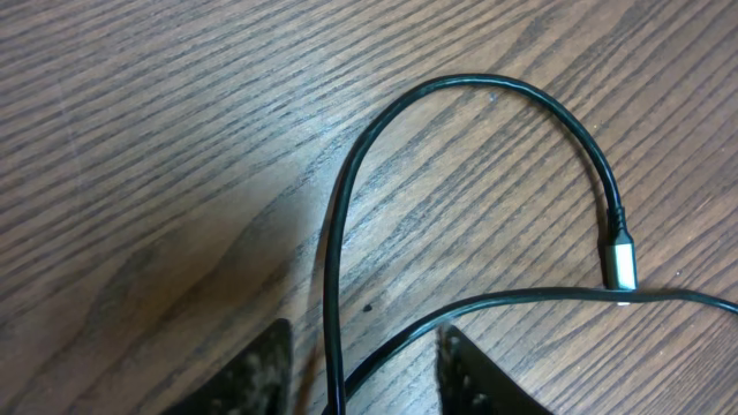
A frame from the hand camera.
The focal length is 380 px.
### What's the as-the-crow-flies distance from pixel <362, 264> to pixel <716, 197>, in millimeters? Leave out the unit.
183

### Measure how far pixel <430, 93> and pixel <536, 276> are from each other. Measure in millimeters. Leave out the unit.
88

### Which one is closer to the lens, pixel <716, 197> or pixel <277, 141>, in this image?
pixel <277, 141>

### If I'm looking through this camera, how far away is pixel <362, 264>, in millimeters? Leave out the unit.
139

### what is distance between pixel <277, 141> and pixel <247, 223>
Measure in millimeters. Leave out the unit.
31

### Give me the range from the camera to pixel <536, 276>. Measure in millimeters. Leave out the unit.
158

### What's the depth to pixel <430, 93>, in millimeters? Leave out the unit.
148

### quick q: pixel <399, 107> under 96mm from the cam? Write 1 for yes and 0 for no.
0

